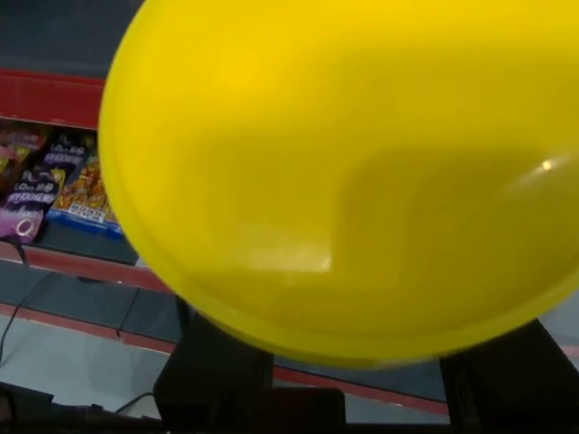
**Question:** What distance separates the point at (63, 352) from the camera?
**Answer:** Looks like 114.0 cm.

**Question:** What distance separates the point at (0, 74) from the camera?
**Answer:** Looks like 32.4 cm.

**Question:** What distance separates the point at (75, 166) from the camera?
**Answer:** Looks like 79.4 cm.

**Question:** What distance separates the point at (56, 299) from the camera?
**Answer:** Looks like 111.8 cm.

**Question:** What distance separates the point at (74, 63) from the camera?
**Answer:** Looks like 31.5 cm.

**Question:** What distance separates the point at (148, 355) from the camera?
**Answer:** Looks like 109.6 cm.

